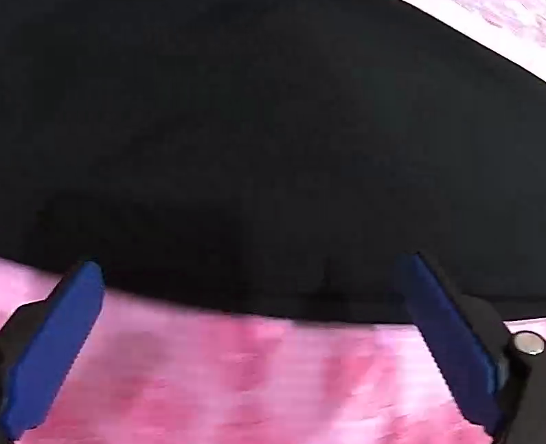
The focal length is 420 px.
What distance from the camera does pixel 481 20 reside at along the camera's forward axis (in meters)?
0.33

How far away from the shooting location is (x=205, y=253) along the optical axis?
0.599ft

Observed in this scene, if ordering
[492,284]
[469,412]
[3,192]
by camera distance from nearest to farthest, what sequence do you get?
[469,412], [3,192], [492,284]

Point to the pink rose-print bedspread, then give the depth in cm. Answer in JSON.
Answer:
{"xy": [253, 435], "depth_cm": 16.1}

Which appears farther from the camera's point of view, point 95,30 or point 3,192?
point 95,30

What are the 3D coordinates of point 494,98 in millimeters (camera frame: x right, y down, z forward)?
(162, -82, 266)

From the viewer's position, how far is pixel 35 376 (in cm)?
7.5

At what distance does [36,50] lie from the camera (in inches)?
7.67

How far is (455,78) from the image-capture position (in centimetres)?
26.2

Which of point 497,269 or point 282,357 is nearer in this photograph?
point 282,357

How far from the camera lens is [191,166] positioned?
0.20 metres

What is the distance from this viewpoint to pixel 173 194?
0.617ft

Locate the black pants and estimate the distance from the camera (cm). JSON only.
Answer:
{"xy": [224, 133], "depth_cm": 20.6}

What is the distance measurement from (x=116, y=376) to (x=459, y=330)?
131 mm

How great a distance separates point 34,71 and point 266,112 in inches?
5.11

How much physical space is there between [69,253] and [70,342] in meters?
0.08

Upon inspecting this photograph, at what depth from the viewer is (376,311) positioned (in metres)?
0.19

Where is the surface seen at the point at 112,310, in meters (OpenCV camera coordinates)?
(-0.066, 0.039, 0.168)
